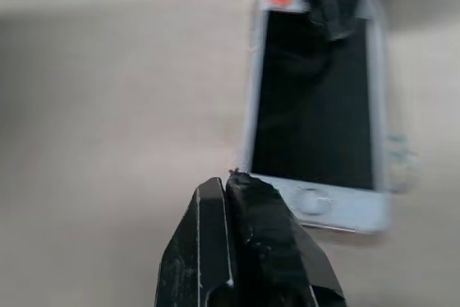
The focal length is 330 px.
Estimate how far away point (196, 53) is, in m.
0.158
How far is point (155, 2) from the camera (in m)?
0.169
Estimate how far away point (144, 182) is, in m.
0.140
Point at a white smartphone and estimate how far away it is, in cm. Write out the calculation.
Pixel: (337, 174)
Opposite edges: (248, 109), (384, 109)
Size in pixels = 384 - 248 = 136 px
Real size ≈ 5.8 cm
Distance from the camera = focal length * real size / size in pixels = 330 * 5.8 / 136 = 14.1 cm
